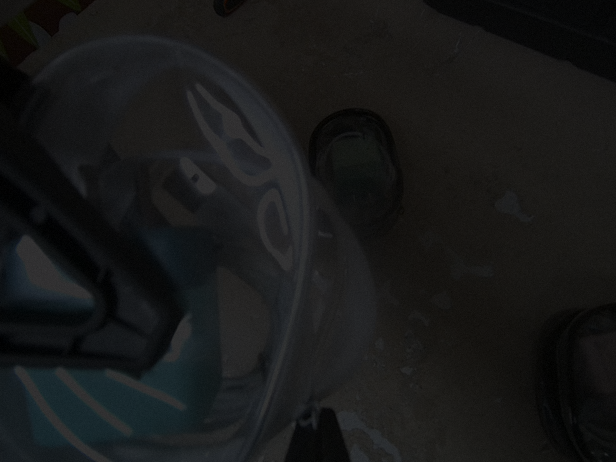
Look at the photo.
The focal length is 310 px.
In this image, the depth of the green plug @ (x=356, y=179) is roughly 26 cm.
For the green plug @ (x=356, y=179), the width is 4 cm.
